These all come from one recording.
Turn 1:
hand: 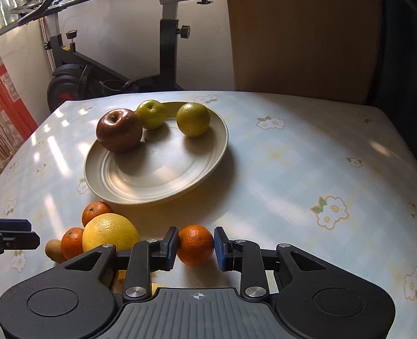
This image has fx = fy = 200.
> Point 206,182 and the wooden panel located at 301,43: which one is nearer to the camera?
point 206,182
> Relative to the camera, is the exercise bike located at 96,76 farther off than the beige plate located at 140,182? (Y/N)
Y
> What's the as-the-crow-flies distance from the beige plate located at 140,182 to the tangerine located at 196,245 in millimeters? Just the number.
139
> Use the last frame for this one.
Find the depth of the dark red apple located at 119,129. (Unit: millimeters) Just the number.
244
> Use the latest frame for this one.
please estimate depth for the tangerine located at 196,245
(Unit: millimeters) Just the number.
130
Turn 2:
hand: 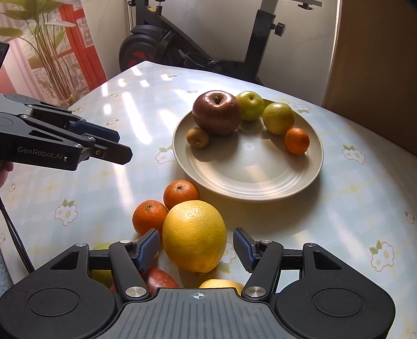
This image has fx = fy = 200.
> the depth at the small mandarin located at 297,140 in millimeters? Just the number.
241
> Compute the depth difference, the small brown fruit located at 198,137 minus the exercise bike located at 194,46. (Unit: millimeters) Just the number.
-516
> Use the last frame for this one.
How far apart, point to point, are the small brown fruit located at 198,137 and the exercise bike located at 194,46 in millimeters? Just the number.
721
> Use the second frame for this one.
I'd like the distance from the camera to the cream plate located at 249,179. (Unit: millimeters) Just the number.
240
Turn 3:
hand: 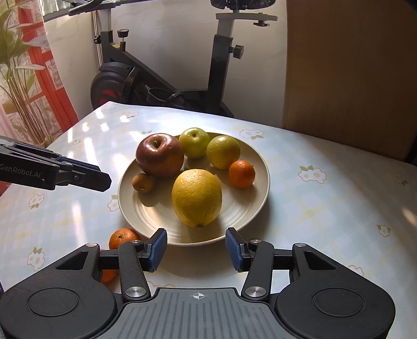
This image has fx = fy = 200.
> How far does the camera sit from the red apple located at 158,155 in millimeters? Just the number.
255
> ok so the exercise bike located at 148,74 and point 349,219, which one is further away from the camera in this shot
exercise bike located at 148,74
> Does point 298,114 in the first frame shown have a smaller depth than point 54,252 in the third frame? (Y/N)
N
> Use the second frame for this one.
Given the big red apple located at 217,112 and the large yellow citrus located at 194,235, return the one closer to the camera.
large yellow citrus
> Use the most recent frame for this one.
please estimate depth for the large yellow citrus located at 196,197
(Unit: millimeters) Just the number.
199
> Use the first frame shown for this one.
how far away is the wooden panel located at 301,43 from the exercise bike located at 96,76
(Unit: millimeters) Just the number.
849
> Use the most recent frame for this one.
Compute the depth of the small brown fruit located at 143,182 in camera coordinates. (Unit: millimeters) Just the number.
260
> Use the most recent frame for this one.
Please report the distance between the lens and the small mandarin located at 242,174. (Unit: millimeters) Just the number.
247
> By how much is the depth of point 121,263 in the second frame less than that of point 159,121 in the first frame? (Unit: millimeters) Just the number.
226
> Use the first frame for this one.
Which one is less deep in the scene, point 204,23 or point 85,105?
point 85,105
